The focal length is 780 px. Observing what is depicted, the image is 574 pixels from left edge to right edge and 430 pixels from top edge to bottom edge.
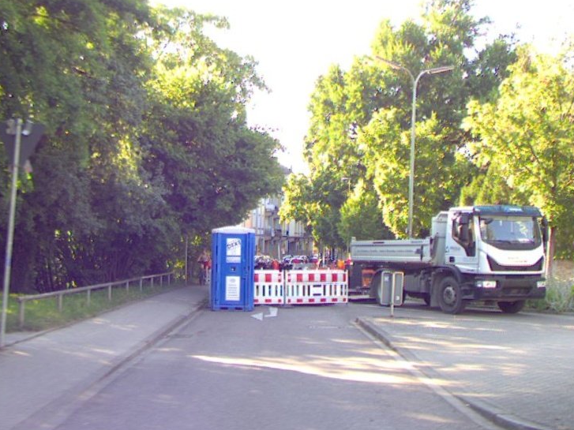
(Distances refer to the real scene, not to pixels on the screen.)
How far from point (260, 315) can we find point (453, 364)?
29.5ft

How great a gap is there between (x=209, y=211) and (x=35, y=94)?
67.4ft

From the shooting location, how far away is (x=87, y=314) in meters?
16.0

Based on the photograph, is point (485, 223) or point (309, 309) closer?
point (309, 309)

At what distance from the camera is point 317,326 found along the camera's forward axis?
53.6ft

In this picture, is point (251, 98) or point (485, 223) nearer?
point (485, 223)

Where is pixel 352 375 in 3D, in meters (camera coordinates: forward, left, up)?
(9.59, -0.77, -1.87)

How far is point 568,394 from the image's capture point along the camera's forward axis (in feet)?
26.6

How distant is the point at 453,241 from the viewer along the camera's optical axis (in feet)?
71.9

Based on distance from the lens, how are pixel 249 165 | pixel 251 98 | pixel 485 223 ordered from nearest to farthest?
pixel 485 223, pixel 249 165, pixel 251 98

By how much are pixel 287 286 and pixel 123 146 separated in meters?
8.52

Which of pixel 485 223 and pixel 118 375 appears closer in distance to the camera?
pixel 118 375

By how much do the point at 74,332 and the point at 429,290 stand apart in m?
14.7

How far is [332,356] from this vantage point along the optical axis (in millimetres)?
11559

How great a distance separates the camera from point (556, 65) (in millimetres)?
34631

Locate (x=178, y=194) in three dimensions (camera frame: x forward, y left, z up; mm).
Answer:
(30714, 4334, 794)

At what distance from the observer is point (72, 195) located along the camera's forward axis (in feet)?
72.4

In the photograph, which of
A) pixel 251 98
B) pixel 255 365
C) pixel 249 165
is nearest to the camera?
pixel 255 365

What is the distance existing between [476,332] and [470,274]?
23.9ft

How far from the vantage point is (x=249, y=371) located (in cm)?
981

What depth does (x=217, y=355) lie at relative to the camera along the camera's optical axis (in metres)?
11.3

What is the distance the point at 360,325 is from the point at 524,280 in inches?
250

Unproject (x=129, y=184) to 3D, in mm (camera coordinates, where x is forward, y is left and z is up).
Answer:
(22643, 4639, 882)
